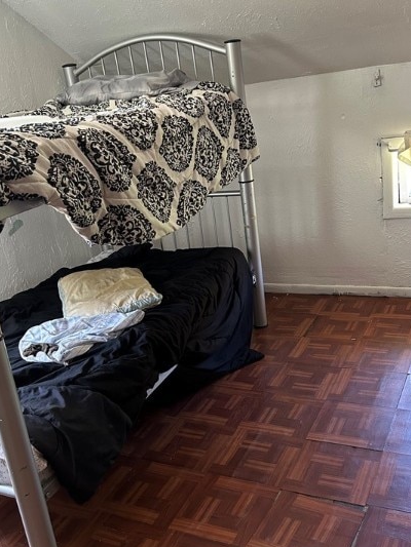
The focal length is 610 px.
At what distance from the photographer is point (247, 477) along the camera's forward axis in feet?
6.53

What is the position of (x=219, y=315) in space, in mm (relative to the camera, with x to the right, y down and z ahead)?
(59, 179, 2604)

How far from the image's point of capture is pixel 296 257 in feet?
11.6

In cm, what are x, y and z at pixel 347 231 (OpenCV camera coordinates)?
(78, -23, 336)

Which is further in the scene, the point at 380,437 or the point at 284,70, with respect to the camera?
the point at 284,70

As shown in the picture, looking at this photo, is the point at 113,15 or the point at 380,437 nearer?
the point at 380,437

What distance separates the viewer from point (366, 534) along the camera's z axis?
169 cm

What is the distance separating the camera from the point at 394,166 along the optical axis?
315 cm

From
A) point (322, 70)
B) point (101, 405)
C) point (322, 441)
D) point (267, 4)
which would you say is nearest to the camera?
point (101, 405)

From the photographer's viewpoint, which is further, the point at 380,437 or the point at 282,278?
the point at 282,278

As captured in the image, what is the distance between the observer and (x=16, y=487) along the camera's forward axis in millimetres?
1545

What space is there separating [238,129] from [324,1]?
62 centimetres

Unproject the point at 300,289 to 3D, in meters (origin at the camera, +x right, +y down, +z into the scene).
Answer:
(0.55, 0.10, 3.57)

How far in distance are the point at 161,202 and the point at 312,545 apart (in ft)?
3.85

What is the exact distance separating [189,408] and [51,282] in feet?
3.09

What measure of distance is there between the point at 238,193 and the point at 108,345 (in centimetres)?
127

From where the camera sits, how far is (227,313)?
2682mm

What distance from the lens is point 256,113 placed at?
3.40 meters

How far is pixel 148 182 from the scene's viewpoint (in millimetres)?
2044

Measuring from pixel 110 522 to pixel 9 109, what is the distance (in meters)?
2.00

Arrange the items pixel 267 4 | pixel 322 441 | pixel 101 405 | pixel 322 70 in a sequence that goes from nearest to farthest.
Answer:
pixel 101 405
pixel 322 441
pixel 267 4
pixel 322 70

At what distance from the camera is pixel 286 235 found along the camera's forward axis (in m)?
3.54

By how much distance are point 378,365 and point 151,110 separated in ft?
4.63
